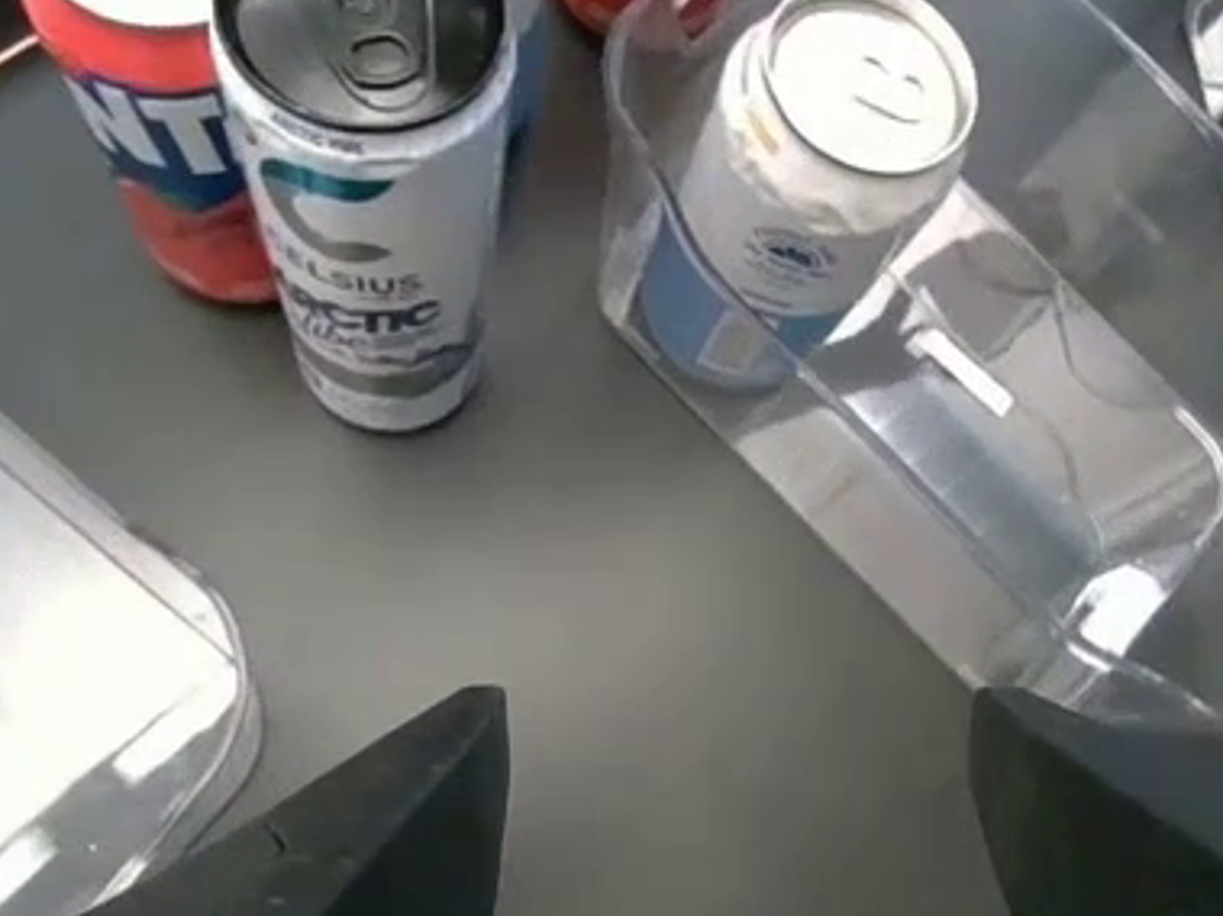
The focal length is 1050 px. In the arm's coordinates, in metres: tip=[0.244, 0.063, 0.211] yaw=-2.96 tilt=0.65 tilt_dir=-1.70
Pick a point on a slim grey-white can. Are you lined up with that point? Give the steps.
Slim grey-white can: at (366, 175)
Where the gripper would land if lowered straight down: (525, 806)
Gap right in the picture ~ -0.050 m
Gap up in the picture ~ 0.113 m
Picture right, in the arm's axes = (cos(yaw), sin(yaw)) = (cos(-2.96), sin(-2.96)) = (-0.984, -0.181)
Picture up, in the arm's axes = (-sin(yaw), cos(yaw)) = (0.181, -0.984)
Move = gap right * picture right + gap up * picture up = -0.050 * (-0.984, -0.181) + 0.113 * (0.181, -0.984) = (0.070, -0.102) m
Goal = tip + move = (0.244, 0.063) + (0.070, -0.102) = (0.314, -0.039) m
Length of the move = sqrt(0.070**2 + (-0.102)**2) = 0.124 m
Lined up (within 0.02 m)? 0.124 >= 0.02, so no
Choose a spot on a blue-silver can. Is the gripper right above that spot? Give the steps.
Blue-silver can: at (818, 143)
Where the gripper would land if lowered straight down: (525, 806)
Gap right in the picture ~ 0.049 m
Gap up in the picture ~ 0.147 m
Picture right, in the arm's axes = (cos(yaw), sin(yaw)) = (cos(-2.96), sin(-2.96)) = (-0.984, -0.181)
Picture up, in the arm's axes = (-sin(yaw), cos(yaw)) = (0.181, -0.984)
Move = gap right * picture right + gap up * picture up = 0.049 * (-0.984, -0.181) + 0.147 * (0.181, -0.984) = (-0.022, -0.154) m
Goal = tip + move = (0.244, 0.063) + (-0.022, -0.154) = (0.222, -0.091) m
Length of the move = sqrt((-0.022)**2 + (-0.154)**2) = 0.156 m
Lined up (within 0.02 m)? 0.156 >= 0.02, so no
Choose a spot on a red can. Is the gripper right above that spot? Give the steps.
Red can: at (133, 127)
Where the gripper would land if lowered straight down: (525, 806)
Gap right in the picture ~ -0.109 m
Gap up in the picture ~ 0.153 m
Picture right, in the arm's axes = (cos(yaw), sin(yaw)) = (cos(-2.96), sin(-2.96)) = (-0.984, -0.181)
Picture up, in the arm's axes = (-sin(yaw), cos(yaw)) = (0.181, -0.984)
Move = gap right * picture right + gap up * picture up = -0.109 * (-0.984, -0.181) + 0.153 * (0.181, -0.984) = (0.135, -0.131) m
Goal = tip + move = (0.244, 0.063) + (0.135, -0.131) = (0.379, -0.068) m
Length of the move = sqrt(0.135**2 + (-0.131)**2) = 0.188 m
Lined up (within 0.02 m)? 0.188 >= 0.02, so no
